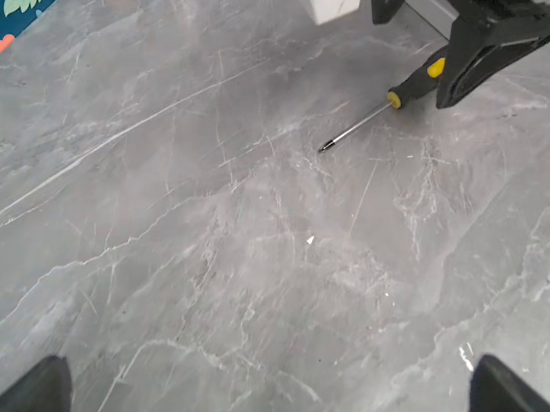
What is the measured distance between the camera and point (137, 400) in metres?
0.27

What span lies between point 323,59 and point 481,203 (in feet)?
0.66

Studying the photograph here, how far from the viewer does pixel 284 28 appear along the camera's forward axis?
1.429ft

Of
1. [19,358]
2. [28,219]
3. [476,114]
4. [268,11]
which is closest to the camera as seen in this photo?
[19,358]

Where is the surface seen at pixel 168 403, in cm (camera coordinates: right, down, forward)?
(-6.4, 10.7, 26.0)

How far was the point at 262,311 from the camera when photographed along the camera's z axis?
0.912 feet

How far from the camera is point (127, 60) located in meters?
0.46

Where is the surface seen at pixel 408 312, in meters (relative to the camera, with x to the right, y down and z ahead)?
(0.081, 0.059, 0.260)

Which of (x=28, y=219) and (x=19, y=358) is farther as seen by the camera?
(x=28, y=219)

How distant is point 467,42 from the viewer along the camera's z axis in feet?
0.71

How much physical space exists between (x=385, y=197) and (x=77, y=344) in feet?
0.77

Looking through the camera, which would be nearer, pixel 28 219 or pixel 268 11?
pixel 28 219

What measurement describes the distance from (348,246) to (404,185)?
63mm

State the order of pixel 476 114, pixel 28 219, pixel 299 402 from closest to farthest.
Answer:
pixel 299 402, pixel 476 114, pixel 28 219

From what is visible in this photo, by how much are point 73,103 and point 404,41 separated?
1.175 ft

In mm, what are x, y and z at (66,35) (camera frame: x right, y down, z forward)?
(-280, -215, 519)

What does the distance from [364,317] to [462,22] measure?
0.567ft

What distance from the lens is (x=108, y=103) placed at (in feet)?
1.39

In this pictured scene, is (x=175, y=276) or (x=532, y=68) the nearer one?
(x=175, y=276)

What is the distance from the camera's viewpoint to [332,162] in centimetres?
32.9

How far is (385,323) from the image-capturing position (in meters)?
0.26

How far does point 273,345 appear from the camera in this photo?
266 millimetres

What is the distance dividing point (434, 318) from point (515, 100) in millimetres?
189
